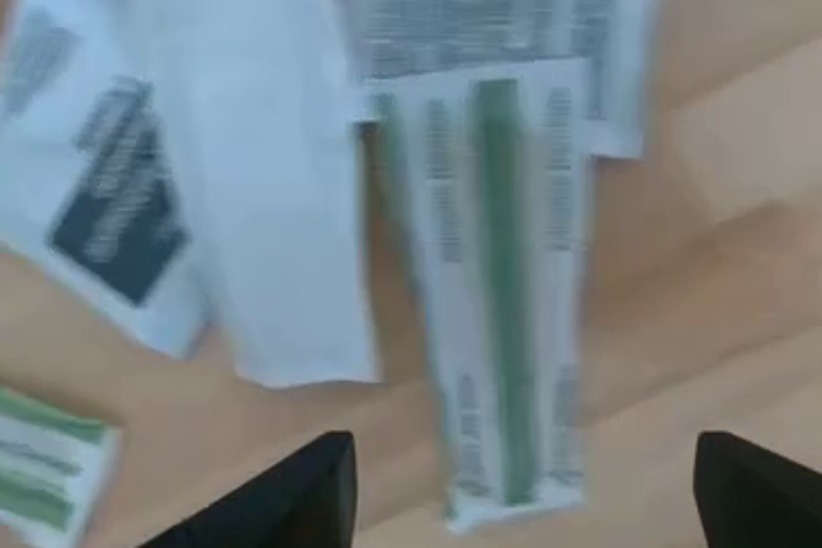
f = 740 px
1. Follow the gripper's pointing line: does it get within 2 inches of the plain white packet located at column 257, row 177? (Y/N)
N
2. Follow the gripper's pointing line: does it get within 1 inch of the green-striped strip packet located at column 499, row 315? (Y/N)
Y
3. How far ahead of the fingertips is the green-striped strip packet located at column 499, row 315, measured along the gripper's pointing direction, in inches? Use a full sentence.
The forward offset of the green-striped strip packet located at column 499, row 315 from the gripper's fingertips along the approach axis is 1.3 inches.
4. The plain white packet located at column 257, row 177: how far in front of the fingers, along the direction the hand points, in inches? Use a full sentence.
Along the tool axis, the plain white packet located at column 257, row 177 sits beyond the tool tip by 1.3 inches.
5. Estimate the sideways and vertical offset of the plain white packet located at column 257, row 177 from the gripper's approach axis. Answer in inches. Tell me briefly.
Move 1.9 inches left and 1.5 inches up.
